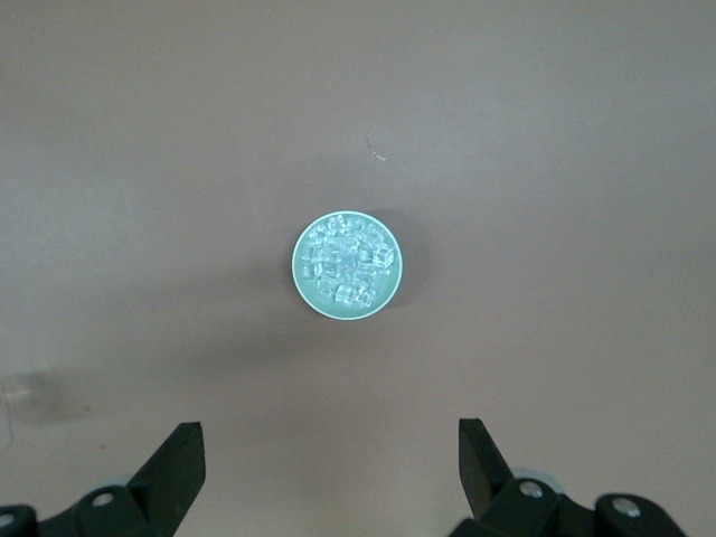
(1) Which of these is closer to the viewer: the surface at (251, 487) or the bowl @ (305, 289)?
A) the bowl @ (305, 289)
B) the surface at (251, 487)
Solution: A)
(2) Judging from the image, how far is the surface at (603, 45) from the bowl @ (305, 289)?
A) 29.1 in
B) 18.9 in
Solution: B)
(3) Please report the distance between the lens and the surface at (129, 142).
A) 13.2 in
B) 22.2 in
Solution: B)
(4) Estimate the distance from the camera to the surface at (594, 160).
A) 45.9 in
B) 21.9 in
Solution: B)
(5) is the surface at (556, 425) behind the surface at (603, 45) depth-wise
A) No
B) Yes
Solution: B)
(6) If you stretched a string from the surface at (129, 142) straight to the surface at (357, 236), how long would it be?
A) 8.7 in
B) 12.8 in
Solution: B)
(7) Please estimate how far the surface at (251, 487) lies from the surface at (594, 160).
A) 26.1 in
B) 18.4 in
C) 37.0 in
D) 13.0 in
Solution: A)
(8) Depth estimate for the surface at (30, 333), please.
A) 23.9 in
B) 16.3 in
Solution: A)
